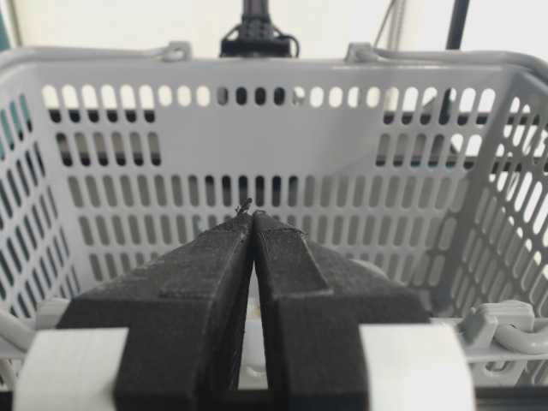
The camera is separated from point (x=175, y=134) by 0.48 meters.
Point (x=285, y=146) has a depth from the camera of 0.49 meters.
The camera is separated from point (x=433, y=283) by 0.57 meters.
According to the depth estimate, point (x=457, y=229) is 0.54 meters from the camera.
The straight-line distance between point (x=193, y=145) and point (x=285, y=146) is 0.08 meters.
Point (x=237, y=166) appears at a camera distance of 0.50 meters.
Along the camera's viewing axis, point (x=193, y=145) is 0.49 meters out.
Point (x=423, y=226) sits 0.54 meters from the camera.
